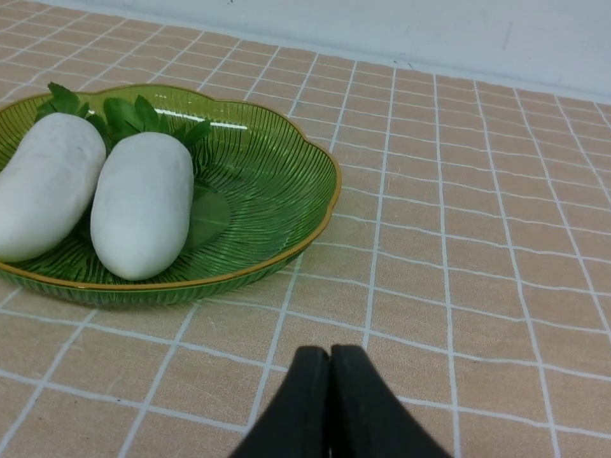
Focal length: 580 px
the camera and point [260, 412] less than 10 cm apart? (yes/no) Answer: No.
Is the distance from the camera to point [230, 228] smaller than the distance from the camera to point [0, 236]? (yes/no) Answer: No.
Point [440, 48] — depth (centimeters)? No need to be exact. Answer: 71 cm.
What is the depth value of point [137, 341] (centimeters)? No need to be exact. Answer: 30 cm.
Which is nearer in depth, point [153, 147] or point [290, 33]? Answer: Point [153, 147].
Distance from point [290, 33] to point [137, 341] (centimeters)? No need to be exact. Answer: 54 cm.
